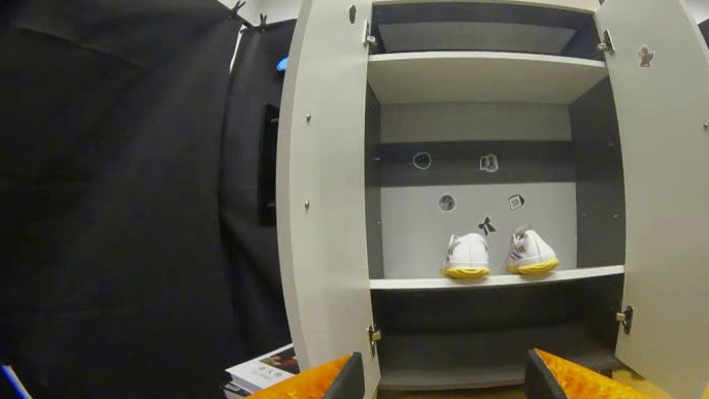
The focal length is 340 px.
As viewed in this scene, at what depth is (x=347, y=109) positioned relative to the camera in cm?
47.7

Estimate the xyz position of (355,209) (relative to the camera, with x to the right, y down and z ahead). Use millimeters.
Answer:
(0, 18, 503)

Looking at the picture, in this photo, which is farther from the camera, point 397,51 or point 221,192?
point 221,192

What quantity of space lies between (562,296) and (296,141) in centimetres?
72.1

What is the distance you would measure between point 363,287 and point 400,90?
499 mm

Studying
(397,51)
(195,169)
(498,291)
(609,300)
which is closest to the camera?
(609,300)

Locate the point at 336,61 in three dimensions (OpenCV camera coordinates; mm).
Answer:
(-37, -211, 416)

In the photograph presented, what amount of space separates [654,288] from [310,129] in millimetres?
534

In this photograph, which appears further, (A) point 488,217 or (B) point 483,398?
(A) point 488,217

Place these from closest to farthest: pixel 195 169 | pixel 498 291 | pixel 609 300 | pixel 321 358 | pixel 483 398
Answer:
pixel 321 358
pixel 609 300
pixel 483 398
pixel 498 291
pixel 195 169

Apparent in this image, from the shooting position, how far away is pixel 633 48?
1.124 feet

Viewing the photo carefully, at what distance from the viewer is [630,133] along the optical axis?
396 millimetres

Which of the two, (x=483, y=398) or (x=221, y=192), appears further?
(x=221, y=192)

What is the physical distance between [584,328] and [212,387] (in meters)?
1.082

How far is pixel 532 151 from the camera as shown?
2.357 feet

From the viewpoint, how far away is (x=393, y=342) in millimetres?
654

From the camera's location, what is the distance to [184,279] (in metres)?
0.860

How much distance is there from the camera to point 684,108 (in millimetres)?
244

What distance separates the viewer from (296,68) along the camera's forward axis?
311mm

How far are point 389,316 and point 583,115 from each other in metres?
0.723

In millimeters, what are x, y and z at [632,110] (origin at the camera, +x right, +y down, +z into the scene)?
(439, -181, 380)

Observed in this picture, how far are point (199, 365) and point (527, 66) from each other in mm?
1221

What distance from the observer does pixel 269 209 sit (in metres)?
0.341
